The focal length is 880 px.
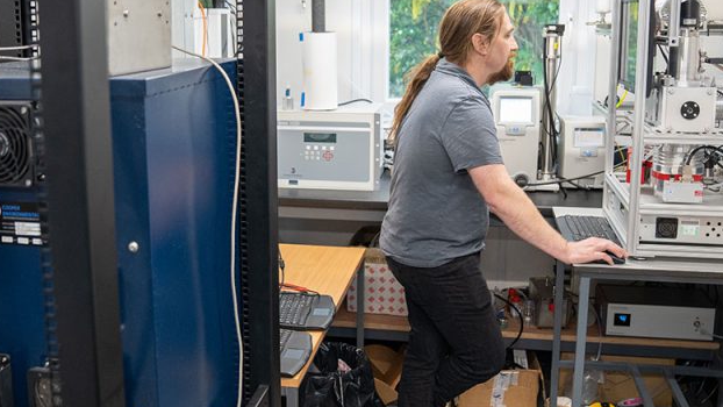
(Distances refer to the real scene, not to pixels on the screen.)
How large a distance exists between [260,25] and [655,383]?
8.59 ft

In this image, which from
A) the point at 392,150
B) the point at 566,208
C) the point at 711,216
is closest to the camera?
the point at 711,216

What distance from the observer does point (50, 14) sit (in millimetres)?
737

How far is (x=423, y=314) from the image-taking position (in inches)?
108

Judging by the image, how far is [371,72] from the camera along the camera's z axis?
418 cm

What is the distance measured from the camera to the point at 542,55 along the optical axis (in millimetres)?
3995

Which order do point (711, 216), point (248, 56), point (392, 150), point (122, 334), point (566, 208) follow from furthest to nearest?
point (392, 150)
point (566, 208)
point (711, 216)
point (248, 56)
point (122, 334)

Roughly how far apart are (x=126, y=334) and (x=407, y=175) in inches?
61.1

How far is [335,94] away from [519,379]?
4.26 feet

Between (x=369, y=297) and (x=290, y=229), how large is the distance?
56cm

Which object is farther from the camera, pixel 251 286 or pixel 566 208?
pixel 566 208

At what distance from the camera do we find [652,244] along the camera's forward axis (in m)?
2.49

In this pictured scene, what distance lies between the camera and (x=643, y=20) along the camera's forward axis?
2.37 metres

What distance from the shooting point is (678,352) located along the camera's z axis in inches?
132

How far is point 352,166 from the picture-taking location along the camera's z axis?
3.36 metres

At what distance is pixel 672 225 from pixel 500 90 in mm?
1166

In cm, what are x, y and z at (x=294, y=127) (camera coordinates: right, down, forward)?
(-26, -29, 336)

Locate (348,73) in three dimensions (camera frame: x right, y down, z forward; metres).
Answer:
(-0.07, -0.62, 4.17)

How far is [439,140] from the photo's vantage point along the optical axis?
97.0 inches

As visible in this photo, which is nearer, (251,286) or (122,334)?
(122,334)

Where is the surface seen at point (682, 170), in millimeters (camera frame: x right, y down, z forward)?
(869, -90, 2445)

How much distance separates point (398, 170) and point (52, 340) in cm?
179
